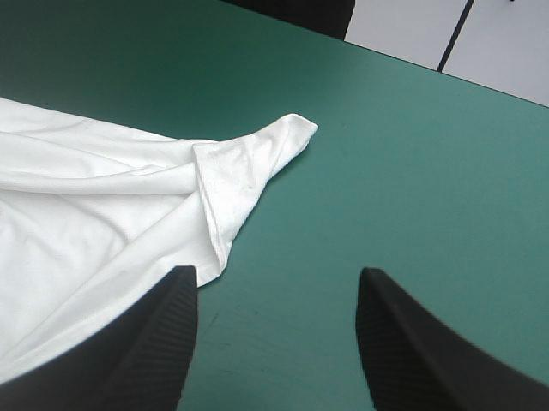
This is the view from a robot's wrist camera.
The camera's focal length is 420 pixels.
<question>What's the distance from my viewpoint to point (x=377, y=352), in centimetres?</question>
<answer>10 centimetres</answer>
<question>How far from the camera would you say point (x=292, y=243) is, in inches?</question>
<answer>17 inches</answer>
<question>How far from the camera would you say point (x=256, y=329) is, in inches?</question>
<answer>15 inches</answer>
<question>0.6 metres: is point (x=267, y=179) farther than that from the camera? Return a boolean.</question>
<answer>False</answer>
